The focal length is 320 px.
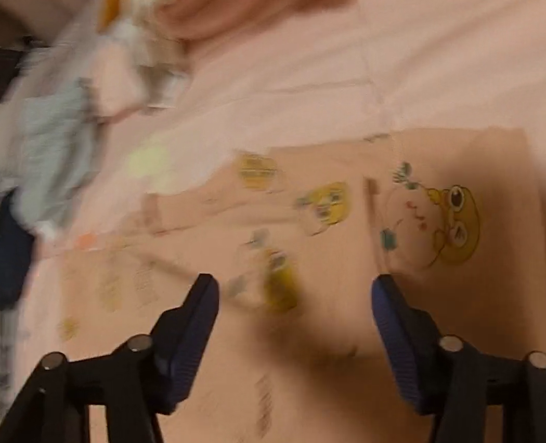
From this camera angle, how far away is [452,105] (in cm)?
12.6

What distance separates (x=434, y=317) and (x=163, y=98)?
12.33 inches

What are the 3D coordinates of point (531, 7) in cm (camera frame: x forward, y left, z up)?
(10.2, -14.2, 11.7)

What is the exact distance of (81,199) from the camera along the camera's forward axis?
394 mm

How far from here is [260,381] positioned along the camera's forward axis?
5.84 inches

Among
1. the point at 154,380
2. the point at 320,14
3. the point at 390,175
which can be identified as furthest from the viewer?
the point at 320,14

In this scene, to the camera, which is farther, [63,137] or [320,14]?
[63,137]

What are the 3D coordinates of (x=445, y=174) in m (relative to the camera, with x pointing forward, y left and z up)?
(0.121, -0.074, 0.019)

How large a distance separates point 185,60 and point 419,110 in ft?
0.823

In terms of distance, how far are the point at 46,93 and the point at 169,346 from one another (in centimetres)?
89.9

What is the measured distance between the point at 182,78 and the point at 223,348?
0.846 feet

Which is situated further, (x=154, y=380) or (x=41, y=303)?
(x=41, y=303)

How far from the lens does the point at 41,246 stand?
0.482m

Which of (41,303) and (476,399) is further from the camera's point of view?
(41,303)

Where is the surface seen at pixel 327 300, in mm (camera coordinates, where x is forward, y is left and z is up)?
(141, -24, -36)

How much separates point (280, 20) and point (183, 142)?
0.432 ft

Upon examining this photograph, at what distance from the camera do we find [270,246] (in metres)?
0.169

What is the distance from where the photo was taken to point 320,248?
15.1cm

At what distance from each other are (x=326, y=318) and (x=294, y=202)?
63 millimetres

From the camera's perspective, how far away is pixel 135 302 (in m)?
0.236

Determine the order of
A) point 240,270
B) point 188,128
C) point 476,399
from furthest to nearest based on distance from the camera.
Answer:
point 188,128, point 240,270, point 476,399

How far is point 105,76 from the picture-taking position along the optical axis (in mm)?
369

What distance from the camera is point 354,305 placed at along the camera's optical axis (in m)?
0.132
